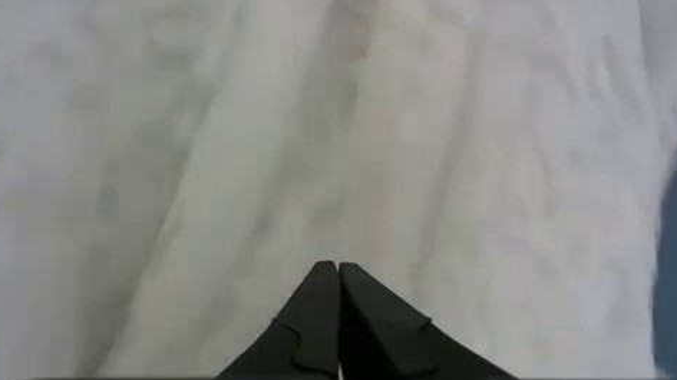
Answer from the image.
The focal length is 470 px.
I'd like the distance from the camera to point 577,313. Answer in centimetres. Approx. 20.4 centimetres.
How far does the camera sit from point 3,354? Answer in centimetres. Approx. 11.7 centimetres.
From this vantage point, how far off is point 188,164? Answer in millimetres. Approx. 139 millimetres.
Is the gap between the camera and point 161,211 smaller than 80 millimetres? No.
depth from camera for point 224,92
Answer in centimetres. Approx. 14.4 centimetres.
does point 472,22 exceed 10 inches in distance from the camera No.
